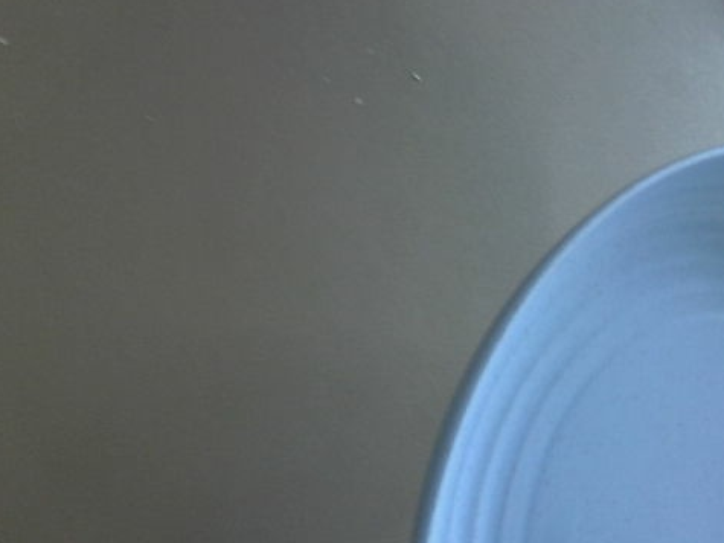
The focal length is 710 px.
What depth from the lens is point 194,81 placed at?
0.857 feet

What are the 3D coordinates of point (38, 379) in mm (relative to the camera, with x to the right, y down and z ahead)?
(-111, 37, 243)

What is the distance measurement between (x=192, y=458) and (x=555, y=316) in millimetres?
151

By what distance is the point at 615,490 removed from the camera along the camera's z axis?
197 mm

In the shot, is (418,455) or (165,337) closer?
(165,337)

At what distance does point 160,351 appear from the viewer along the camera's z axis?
0.850 feet

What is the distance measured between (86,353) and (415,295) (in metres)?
0.131

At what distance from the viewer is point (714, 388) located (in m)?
0.209

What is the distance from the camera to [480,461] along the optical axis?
0.178 metres

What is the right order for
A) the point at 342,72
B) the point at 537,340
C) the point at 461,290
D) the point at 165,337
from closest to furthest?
1. the point at 537,340
2. the point at 165,337
3. the point at 342,72
4. the point at 461,290

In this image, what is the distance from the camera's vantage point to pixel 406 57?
29.6 cm

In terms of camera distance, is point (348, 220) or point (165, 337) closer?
point (165, 337)

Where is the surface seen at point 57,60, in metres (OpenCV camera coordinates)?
(-0.105, -0.073, 0.242)

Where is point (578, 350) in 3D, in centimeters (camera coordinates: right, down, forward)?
(5.8, 2.1, 18.9)

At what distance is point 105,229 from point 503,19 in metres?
0.194

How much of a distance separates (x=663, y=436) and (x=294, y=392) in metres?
0.136

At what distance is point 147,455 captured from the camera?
258mm

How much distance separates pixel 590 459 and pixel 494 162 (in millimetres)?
156

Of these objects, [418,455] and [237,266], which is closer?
[237,266]

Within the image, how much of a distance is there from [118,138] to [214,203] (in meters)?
0.041

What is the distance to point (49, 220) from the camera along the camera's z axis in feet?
0.797

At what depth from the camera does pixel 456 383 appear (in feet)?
1.015

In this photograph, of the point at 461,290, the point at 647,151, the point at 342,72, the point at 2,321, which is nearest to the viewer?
the point at 2,321
